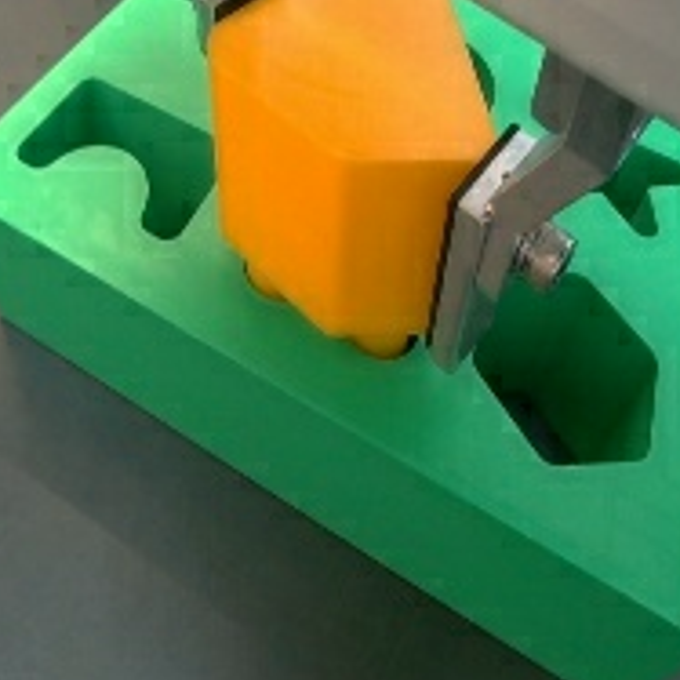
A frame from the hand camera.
estimated depth of the spot at pixel (314, 361) (inches)	5.9
real distance the spot at pixel (300, 201) to the spot at pixel (452, 543) (inches)	3.2
depth to the spot at pixel (230, 670) (inches)	6.3
depth of the spot at pixel (452, 543) (inches)	6.0
depth of the spot at pixel (300, 201) (inches)	4.7
